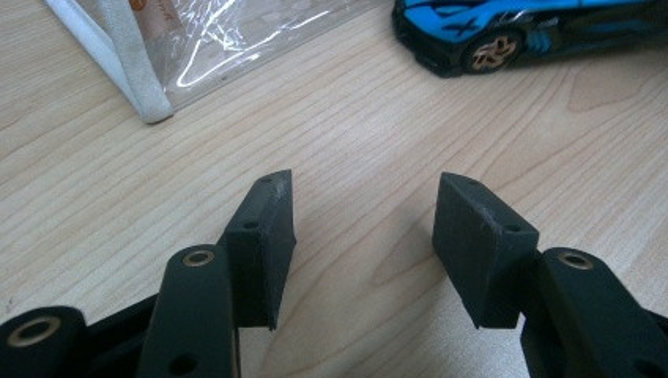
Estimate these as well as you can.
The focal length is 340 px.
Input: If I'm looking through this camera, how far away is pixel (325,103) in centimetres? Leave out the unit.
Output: 13.7
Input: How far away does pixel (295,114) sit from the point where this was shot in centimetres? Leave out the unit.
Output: 13.4
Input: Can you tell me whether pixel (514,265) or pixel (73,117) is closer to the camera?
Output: pixel (514,265)
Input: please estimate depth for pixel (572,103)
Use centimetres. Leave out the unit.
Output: 13.9
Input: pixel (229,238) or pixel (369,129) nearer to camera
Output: pixel (229,238)
